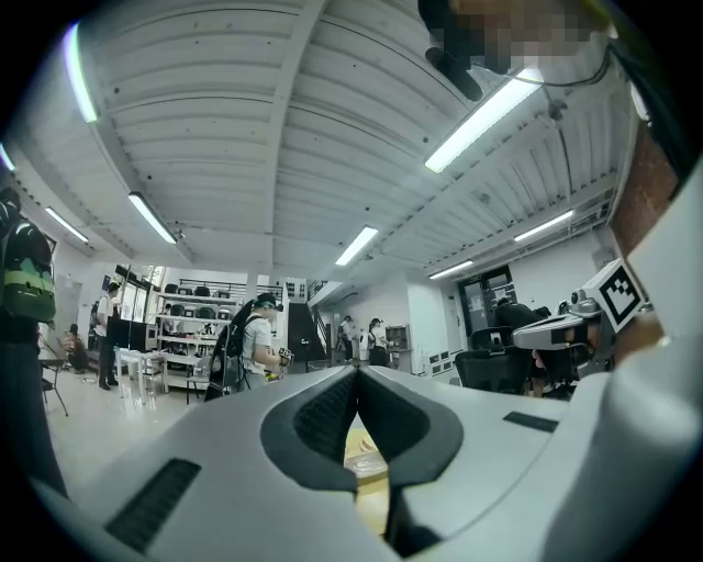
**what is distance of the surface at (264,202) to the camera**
6.4 feet

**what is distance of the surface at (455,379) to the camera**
4.0 feet

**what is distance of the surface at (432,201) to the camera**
6.8 feet

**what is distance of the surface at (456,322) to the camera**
15.3 feet

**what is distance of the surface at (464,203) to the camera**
6.8 feet

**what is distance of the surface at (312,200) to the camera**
6.7 feet

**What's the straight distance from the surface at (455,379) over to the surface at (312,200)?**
8.4 feet

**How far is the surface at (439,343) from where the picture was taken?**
13.4 feet

